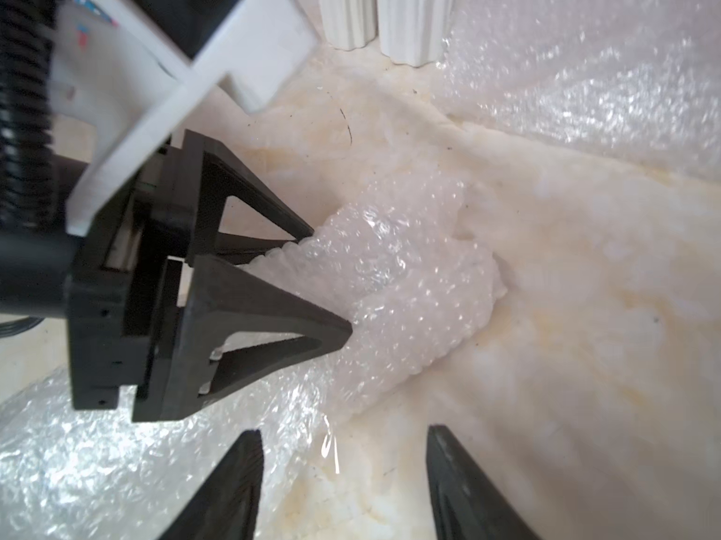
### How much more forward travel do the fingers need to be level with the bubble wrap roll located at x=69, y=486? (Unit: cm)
1.5 cm

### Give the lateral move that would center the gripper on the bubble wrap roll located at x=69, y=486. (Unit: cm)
Left by 11.0 cm

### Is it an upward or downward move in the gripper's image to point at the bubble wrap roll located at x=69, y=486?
Down

